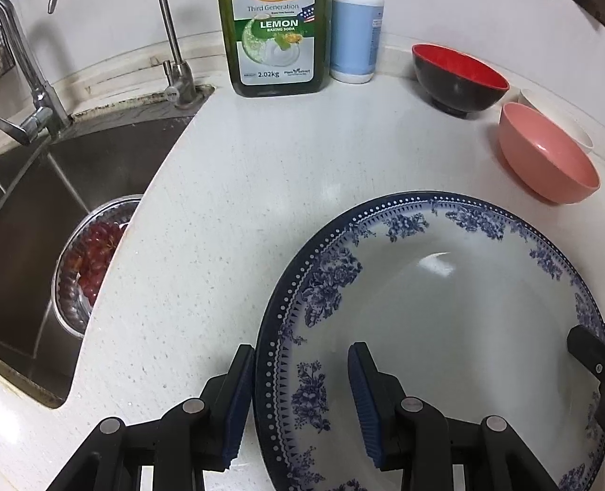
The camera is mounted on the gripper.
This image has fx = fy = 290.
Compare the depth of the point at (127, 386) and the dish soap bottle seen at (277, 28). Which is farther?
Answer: dish soap bottle seen at (277, 28)
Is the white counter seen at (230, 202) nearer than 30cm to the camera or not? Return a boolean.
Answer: true
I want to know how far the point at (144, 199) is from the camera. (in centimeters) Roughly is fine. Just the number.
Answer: 21
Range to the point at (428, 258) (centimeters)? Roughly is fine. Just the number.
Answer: 16
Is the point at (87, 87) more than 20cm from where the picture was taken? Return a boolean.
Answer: true
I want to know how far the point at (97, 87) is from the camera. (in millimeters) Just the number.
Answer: 359
